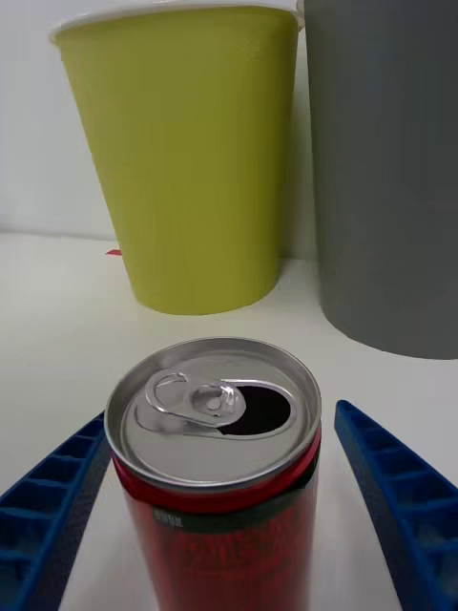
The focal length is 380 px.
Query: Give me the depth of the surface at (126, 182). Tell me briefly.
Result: 11.7 inches, roughly.
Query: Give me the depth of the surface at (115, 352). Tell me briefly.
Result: 12.1 inches, roughly.
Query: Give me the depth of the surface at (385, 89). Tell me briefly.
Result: 7.8 inches, roughly.
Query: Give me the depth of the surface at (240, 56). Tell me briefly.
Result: 9.8 inches, roughly.
